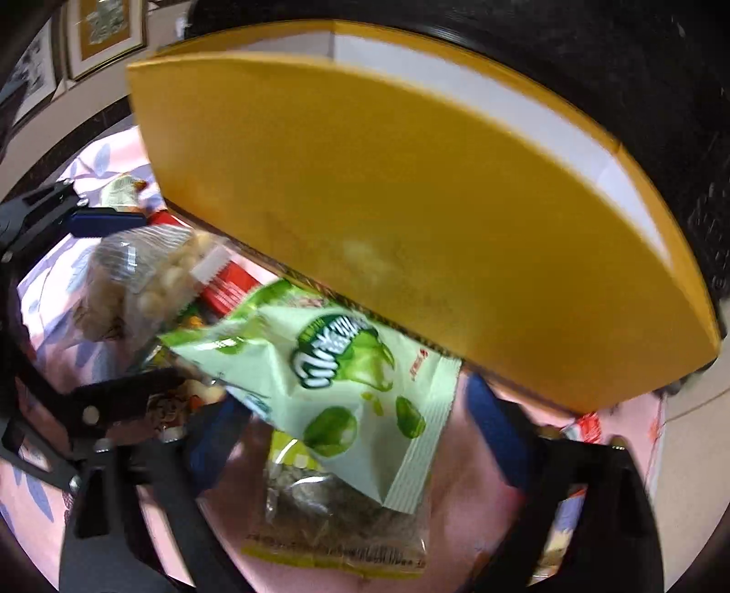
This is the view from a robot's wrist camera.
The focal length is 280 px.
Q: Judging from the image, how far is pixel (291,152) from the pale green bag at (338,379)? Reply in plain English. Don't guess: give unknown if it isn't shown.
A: Straight-line distance, pixel (291,152) to the pale green bag at (338,379): 2.9 inches.
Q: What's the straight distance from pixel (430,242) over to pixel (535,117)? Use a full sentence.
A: The estimated distance from pixel (535,117) to pixel (430,242) is 8.9 inches.
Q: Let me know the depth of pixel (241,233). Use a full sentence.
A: The distance from the camera to pixel (241,233) is 5.0 inches.
